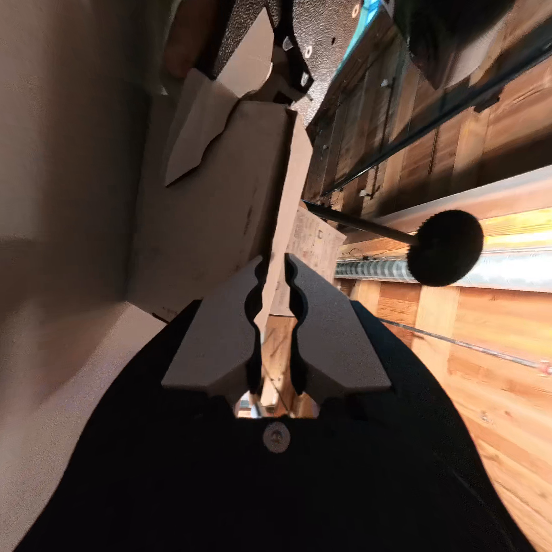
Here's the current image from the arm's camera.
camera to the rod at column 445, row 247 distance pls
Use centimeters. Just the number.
118.2

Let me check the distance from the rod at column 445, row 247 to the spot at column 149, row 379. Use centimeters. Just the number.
144.5

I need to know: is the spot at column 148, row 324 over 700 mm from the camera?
no

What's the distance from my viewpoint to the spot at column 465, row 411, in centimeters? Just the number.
230.3

